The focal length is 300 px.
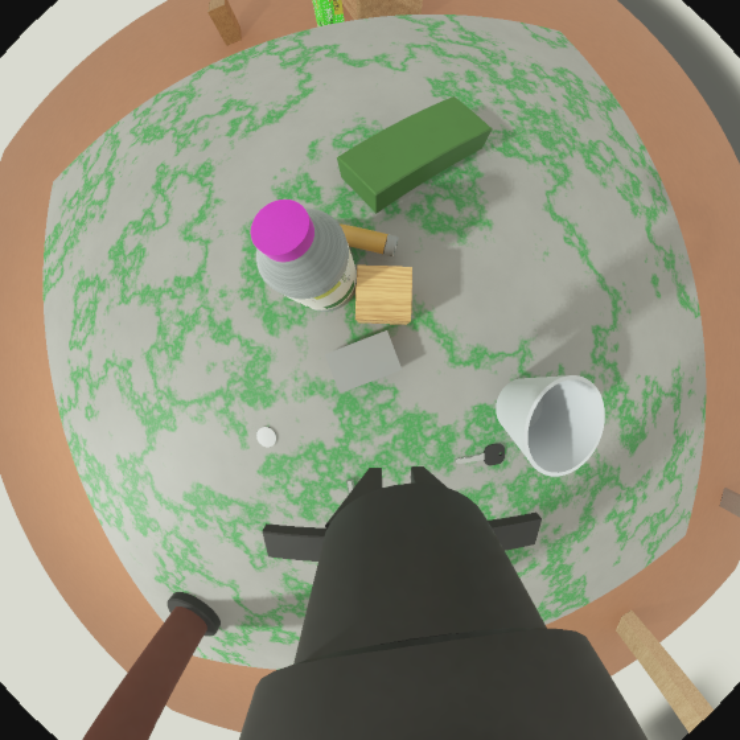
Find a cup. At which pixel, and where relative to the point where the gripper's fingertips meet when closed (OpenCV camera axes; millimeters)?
(554,420), offset (155, -8, 85)

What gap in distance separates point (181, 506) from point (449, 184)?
462mm

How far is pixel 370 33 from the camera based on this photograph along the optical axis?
225 millimetres

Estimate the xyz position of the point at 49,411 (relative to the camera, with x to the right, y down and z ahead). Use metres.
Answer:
(-2.189, 0.284, 1.198)

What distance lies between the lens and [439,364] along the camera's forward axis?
26.3 cm

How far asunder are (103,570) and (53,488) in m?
0.750

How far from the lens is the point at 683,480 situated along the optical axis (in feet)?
0.872

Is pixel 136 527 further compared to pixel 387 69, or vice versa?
pixel 136 527

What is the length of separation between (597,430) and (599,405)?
20mm

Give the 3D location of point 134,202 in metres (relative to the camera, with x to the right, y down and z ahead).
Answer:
(-0.299, -0.212, 0.256)

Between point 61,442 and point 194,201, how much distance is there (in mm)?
2210

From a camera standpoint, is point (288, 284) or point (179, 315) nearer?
point (288, 284)

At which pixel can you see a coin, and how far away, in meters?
[266, 436], 0.272 meters

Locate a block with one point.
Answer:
(383, 295)

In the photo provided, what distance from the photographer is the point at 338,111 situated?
24.2 centimetres

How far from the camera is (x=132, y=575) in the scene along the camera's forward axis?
0.308 meters

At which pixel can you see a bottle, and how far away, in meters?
[301, 258], 0.146 meters

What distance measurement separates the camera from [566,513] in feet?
0.897

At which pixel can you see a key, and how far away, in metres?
[486,456], 0.267 metres

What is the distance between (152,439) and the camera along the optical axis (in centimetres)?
28.0

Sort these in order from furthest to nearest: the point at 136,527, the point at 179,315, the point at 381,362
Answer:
the point at 136,527 > the point at 179,315 > the point at 381,362

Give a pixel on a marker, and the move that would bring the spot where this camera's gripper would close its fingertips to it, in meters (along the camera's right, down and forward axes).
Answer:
(370,239), offset (-0.013, -0.165, 0.084)

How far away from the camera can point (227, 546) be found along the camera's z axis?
28.9 centimetres
